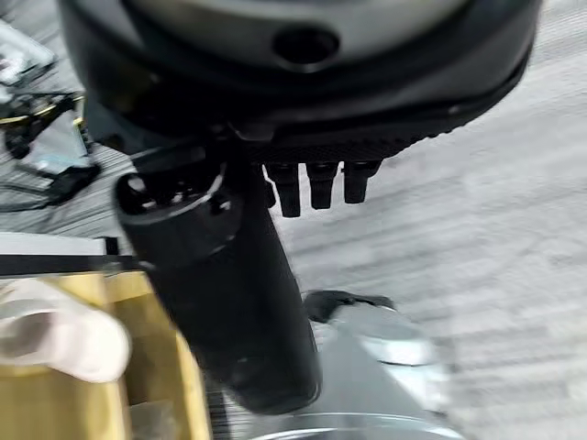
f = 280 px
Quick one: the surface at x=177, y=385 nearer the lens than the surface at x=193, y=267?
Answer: No
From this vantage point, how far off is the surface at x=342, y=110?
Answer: Approximately 2 inches
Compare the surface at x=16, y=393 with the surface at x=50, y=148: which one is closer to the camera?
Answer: The surface at x=16, y=393
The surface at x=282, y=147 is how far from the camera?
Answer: Approximately 3 inches
